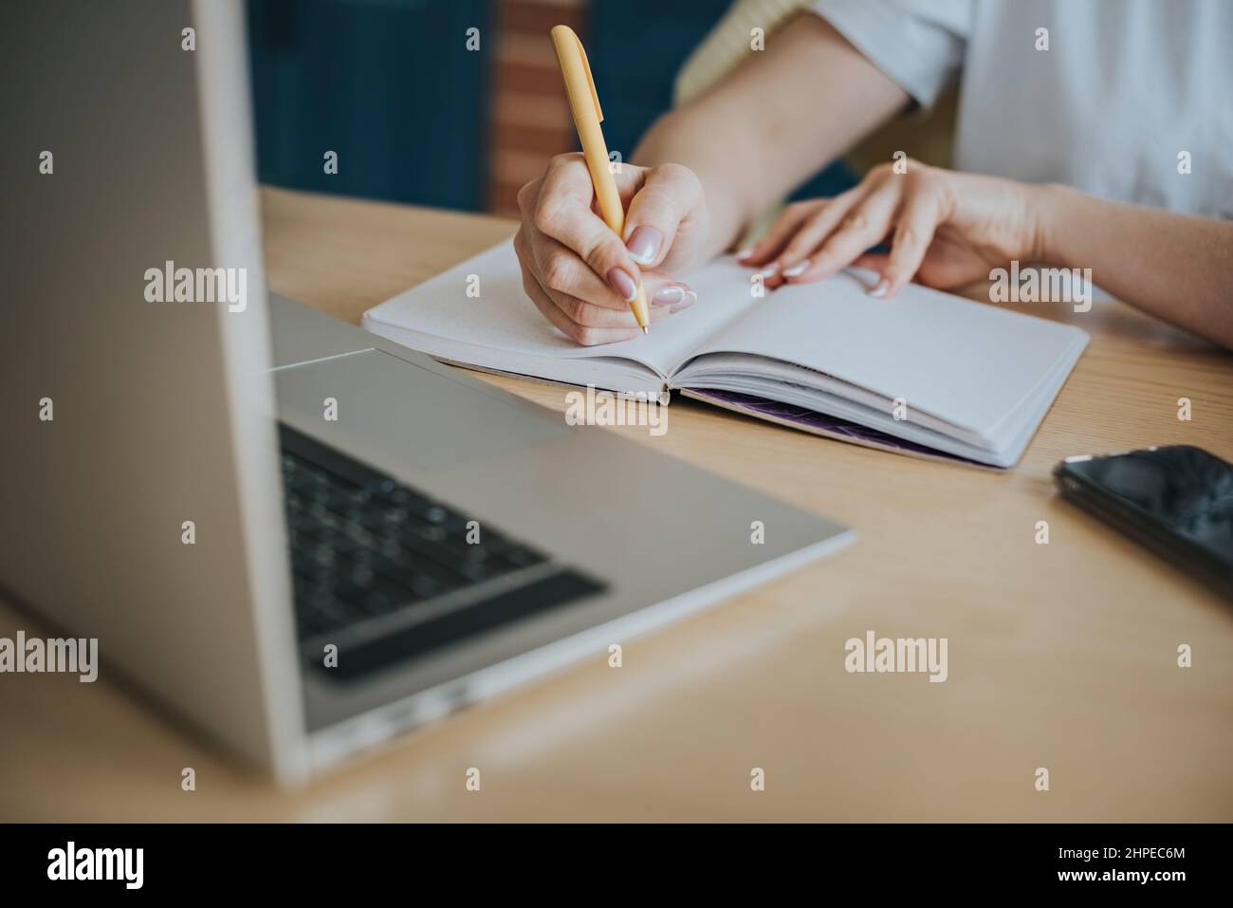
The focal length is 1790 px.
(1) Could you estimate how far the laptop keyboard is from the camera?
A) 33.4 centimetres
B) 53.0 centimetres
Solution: B)
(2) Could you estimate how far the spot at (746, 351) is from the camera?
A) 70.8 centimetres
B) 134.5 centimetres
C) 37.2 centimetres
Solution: A)
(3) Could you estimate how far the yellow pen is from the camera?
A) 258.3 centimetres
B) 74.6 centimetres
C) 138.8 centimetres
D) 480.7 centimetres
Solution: B)
